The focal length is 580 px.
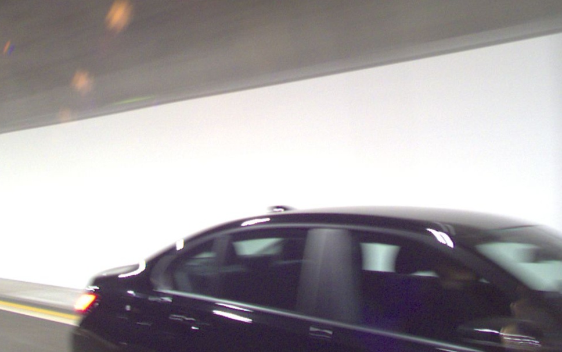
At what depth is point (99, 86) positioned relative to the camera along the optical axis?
9.48 m

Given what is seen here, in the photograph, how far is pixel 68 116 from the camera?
10.3 metres

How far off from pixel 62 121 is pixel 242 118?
4178 millimetres

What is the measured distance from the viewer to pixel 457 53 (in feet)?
20.6

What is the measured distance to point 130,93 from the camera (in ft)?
30.2

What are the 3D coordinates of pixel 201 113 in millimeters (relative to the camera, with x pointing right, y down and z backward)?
(-1184, -890, -8468)

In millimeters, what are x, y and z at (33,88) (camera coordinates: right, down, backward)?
(-4600, -1576, -10439)

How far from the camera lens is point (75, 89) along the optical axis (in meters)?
9.84

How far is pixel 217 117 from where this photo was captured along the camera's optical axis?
829 cm

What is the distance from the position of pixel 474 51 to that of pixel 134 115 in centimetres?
531

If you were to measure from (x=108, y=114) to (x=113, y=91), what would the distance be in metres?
0.51

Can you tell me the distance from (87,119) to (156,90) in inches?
77.0

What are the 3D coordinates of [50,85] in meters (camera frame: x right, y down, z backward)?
(-4.18, -1.58, -10.20)

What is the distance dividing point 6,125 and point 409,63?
8637 mm

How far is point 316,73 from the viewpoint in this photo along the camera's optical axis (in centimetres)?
724

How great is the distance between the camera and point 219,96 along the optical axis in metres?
8.22

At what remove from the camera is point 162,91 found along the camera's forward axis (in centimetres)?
881

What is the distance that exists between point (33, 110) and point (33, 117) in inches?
5.2
